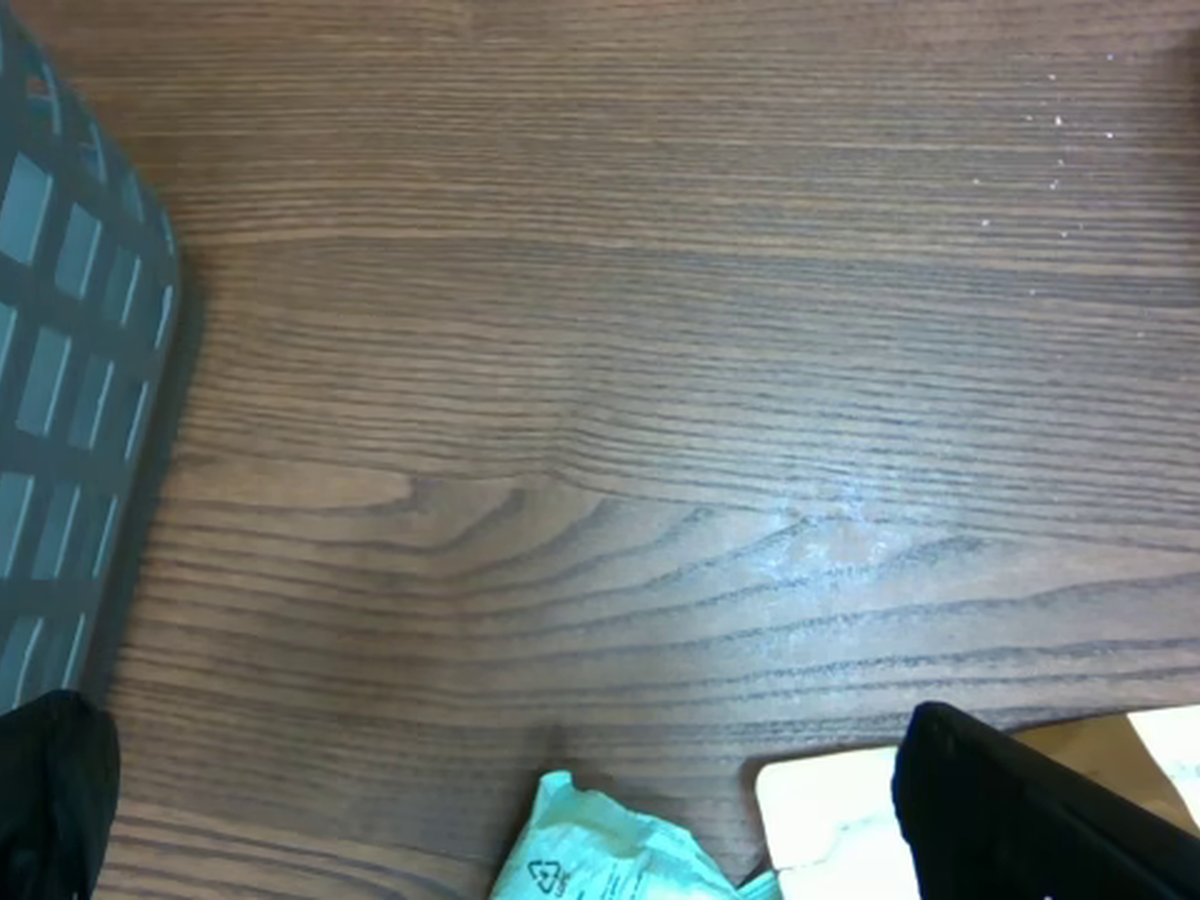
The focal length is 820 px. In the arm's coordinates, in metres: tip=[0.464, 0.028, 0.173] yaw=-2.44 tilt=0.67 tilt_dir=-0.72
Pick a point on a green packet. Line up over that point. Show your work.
Green packet: pixel (601, 851)
Where the gripper would land: (558, 664)
Gap right in the image ~ 0.013 m
Gap up in the image ~ -0.051 m
Image right, in the arm's axes = (cos(yaw), sin(yaw)) = (cos(-2.44), sin(-2.44)) = (-0.764, -0.645)
Image up, in the arm's axes = (-sin(yaw), cos(yaw)) = (0.645, -0.764)
Move = gap right * image right + gap up * image up = 0.013 * (-0.764, -0.645) + (-0.051) * (0.645, -0.764) = (-0.043, 0.031) m
Target = tip + move = (0.464, 0.028) + (-0.043, 0.031) = (0.421, 0.059) m
Length of the move = sqrt((-0.043)**2 + 0.031**2) = 0.053 m
Lined up before moving (within 0.02 m)? 0.053 >= 0.02, so no
